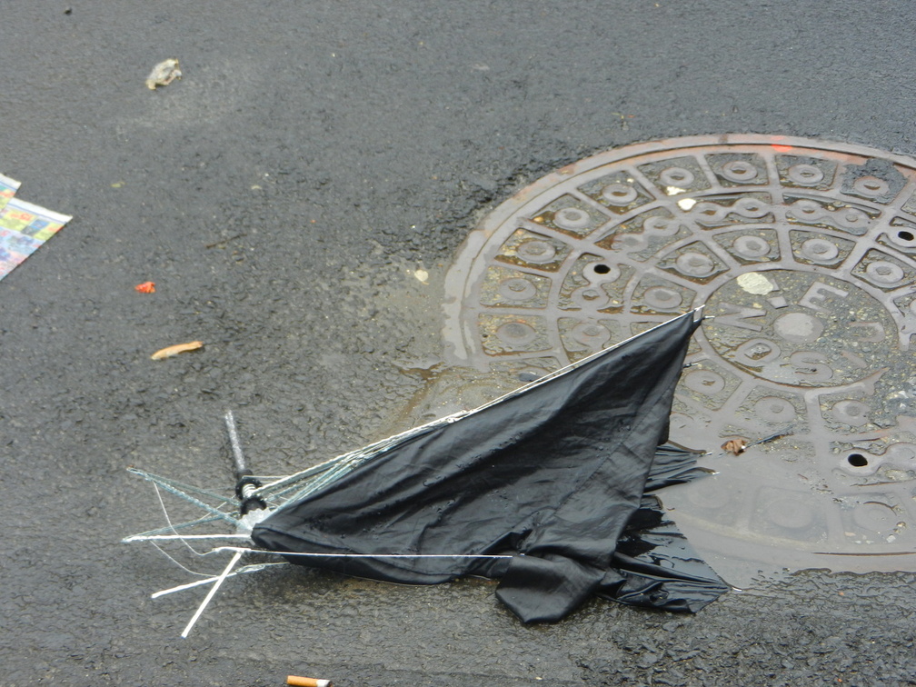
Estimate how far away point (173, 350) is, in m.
3.96
